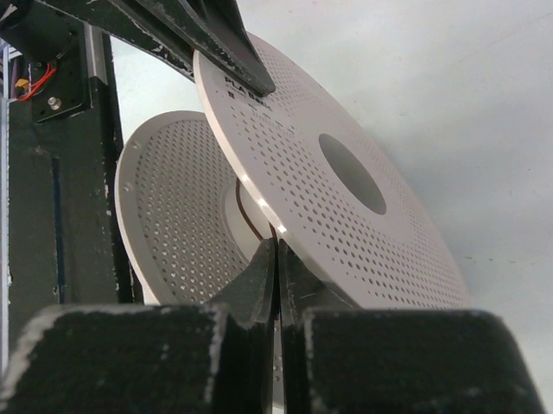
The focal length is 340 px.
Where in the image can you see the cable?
(245, 216)

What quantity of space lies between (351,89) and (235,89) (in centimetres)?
22.6

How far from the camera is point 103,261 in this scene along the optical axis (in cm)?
33.0

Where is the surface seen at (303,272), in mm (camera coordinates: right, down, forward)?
(7, 21, 101)

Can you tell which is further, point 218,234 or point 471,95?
point 471,95

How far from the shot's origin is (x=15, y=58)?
0.436 meters

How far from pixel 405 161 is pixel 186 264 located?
225mm

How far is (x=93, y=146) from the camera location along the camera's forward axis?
37.0cm

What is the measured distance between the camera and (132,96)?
384mm

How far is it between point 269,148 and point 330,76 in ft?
0.807

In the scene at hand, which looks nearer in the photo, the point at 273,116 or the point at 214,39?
the point at 214,39

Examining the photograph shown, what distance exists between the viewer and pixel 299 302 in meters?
0.080

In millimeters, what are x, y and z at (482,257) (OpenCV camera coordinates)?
(165, 44, 269)

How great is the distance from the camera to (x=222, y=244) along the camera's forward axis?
17.4 centimetres

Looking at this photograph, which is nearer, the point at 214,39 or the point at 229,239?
the point at 214,39

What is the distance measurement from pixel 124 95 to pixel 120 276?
0.206m

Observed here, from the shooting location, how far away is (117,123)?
386mm

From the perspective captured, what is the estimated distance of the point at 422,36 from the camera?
33.3 cm
